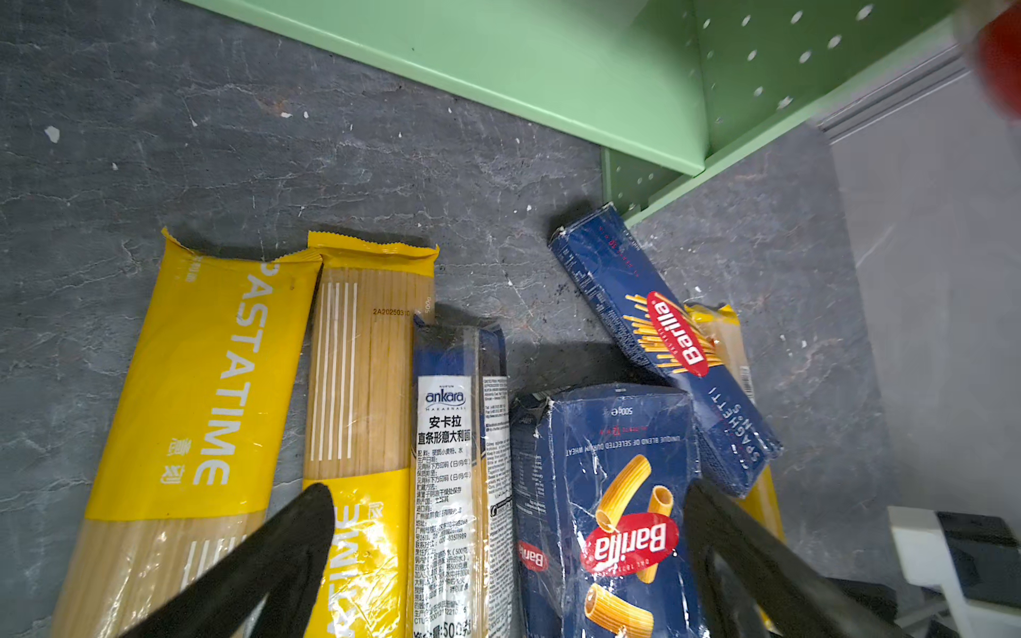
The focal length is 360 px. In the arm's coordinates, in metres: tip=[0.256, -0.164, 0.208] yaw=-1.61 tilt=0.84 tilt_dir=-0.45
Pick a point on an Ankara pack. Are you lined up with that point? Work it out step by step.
Ankara pack: at (448, 442)
Where the gripper would land, going straight down: (410, 452)
Error right in the picture ≈ 0.023 m
Error up in the picture ≈ 0.006 m
Picture right, in the arm's axes = (cos(yaw), sin(yaw)) = (cos(-1.61), sin(-1.61)) = (-0.039, -0.999)
Picture up, in the arm's axes = (-sin(yaw), cos(yaw)) = (0.999, -0.039)
Move = error right · picture right + error up · picture up = 0.023 · (-0.039, -0.999) + 0.006 · (0.999, -0.039) = (0.005, -0.023) m
Goal = tip + move = (0.256, -0.164) + (0.005, -0.023) = (0.261, -0.187) m
Distance to move = √(0.005² + (-0.023)²) = 0.024 m
Lined up (within 0.02 m)? 0.024 ≥ 0.02, so no
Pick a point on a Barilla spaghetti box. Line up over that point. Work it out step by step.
Barilla spaghetti box: at (663, 341)
Where the gripper would land, going straight down: (410, 452)
Error right in the picture ≈ 0.211 m
Error up in the picture ≈ 0.081 m
Picture right, in the arm's axes = (cos(yaw), sin(yaw)) = (cos(-1.61), sin(-1.61)) = (-0.039, -0.999)
Picture up, in the arm's axes = (-sin(yaw), cos(yaw)) = (0.999, -0.039)
Move = error right · picture right + error up · picture up = 0.211 · (-0.039, -0.999) + 0.081 · (0.999, -0.039) = (0.073, -0.214) m
Goal = tip + move = (0.256, -0.164) + (0.073, -0.214) = (0.329, -0.378) m
Distance to move = √(0.073² + (-0.214)²) = 0.226 m
Lined up already (within 0.02 m)? 0.226 ≥ 0.02, so no
